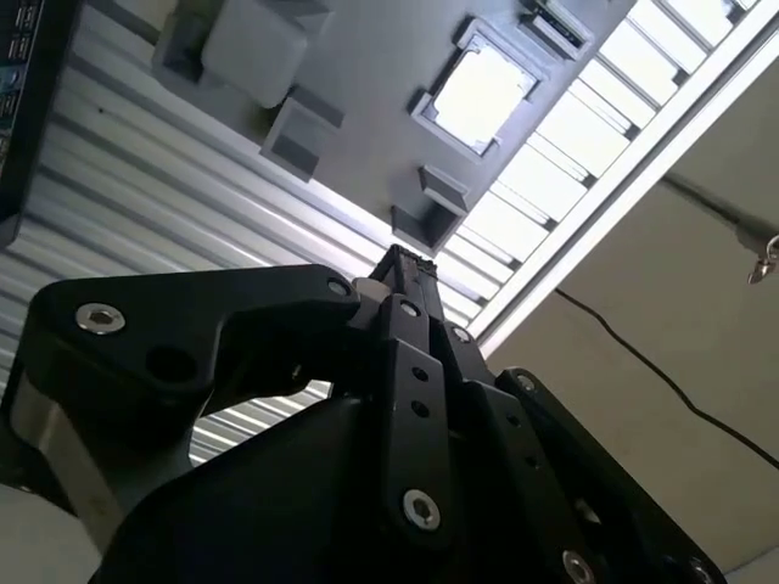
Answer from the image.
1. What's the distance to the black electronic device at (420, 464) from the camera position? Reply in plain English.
The image puts the black electronic device at (420, 464) at a depth of 7.1 centimeters.
